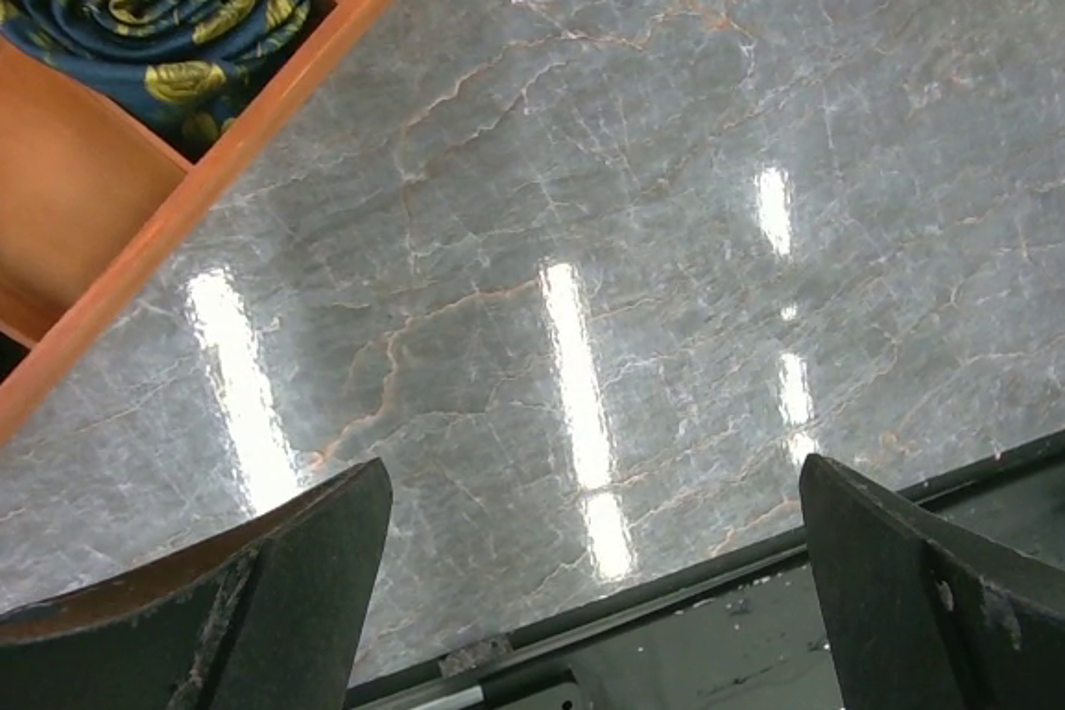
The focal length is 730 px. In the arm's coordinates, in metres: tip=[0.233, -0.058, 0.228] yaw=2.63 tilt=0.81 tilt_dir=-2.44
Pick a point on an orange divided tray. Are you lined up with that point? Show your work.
Orange divided tray: at (87, 233)
Where the gripper would land if it went straight down: (442, 364)
Gap right in the image ≈ -0.142 m
Gap up in the image ≈ 0.060 m
Image right, in the arm's axes = (cos(yaw), sin(yaw)) = (cos(2.63), sin(2.63)) = (-0.872, 0.490)
Image up, in the arm's axes = (-sin(yaw), cos(yaw)) = (-0.490, -0.872)
Move = gap right × image right + gap up × image up = -0.142 × (-0.872, 0.490) + 0.060 × (-0.490, -0.872) = (0.094, -0.122) m
Target = tip + move = (0.233, -0.058) + (0.094, -0.122) = (0.327, -0.180) m
Distance to move = √(0.094² + (-0.122)²) = 0.154 m
Lined up (within 0.02 m)? 0.154 ≥ 0.02, so no
